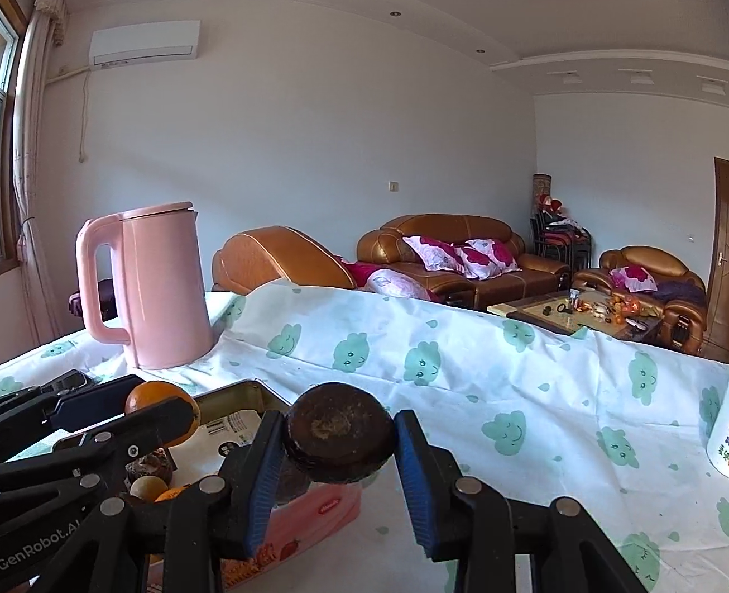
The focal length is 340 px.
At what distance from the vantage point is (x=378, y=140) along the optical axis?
2.824 m

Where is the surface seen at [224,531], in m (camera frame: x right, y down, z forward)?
(-0.029, 0.049, 0.055)

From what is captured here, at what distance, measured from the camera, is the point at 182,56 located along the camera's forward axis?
174.9 centimetres

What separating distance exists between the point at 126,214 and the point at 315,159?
242.3 centimetres

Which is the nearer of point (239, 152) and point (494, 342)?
point (494, 342)

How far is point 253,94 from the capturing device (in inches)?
85.52

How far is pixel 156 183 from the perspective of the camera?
1945 millimetres

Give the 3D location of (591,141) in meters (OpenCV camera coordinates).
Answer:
(2.945, -2.056, 3.372)

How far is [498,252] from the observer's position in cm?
303.9

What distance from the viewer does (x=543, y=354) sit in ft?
1.155

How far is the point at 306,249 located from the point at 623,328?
5.637 feet

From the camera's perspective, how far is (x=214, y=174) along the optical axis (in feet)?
7.104

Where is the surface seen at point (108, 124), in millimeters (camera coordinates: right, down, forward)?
(-1687, -1240, 1625)

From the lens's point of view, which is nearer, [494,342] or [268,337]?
[494,342]

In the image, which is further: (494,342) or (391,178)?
(391,178)

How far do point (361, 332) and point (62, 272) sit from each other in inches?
92.76

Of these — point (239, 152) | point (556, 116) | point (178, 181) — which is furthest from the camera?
point (556, 116)

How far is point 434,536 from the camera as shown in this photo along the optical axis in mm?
58

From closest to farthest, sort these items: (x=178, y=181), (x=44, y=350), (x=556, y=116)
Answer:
(x=44, y=350) → (x=178, y=181) → (x=556, y=116)

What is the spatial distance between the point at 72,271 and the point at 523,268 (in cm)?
388.6

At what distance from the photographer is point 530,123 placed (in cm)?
395.8

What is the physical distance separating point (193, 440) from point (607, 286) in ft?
11.581

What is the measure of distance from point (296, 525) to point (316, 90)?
2.926 m
